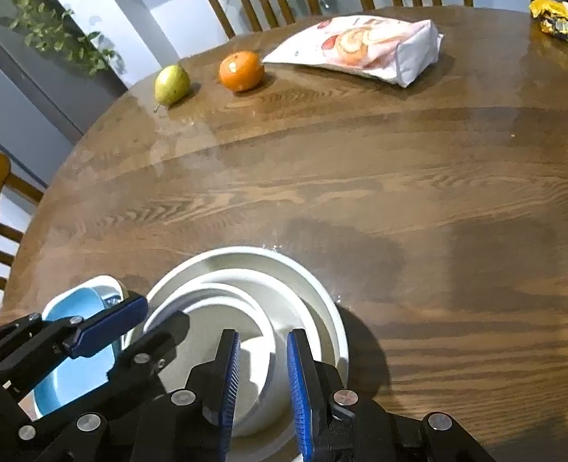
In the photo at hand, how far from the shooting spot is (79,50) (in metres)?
0.94

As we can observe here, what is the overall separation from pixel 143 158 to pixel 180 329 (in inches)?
12.28

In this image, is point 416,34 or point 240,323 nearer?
point 240,323

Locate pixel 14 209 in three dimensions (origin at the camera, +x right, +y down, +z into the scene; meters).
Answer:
(-1.497, -0.163, 1.275)

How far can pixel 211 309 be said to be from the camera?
0.16 m

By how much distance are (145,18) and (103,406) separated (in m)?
1.49

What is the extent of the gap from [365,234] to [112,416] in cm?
19.7

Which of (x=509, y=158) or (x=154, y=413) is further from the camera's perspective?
(x=509, y=158)

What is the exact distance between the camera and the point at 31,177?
3.709 ft

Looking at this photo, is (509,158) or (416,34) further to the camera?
(416,34)

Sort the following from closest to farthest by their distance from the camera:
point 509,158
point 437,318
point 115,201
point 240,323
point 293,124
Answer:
point 240,323 → point 437,318 → point 509,158 → point 293,124 → point 115,201

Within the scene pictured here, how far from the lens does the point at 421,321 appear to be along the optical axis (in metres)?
0.18

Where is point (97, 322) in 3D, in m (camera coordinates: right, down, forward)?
(-0.093, 0.044, 0.131)

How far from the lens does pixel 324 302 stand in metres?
0.15

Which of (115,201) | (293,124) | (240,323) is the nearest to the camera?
(240,323)

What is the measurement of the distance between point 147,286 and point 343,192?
0.19m

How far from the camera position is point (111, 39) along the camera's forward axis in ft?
3.31

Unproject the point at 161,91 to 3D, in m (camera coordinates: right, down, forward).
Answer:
(-0.178, -0.213, 0.409)

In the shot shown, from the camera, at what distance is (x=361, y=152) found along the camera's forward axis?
27.0cm

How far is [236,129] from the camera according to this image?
346 millimetres

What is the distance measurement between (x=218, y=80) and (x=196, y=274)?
0.36 m

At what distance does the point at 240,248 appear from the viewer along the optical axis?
0.601 feet

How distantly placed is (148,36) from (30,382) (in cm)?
143.0
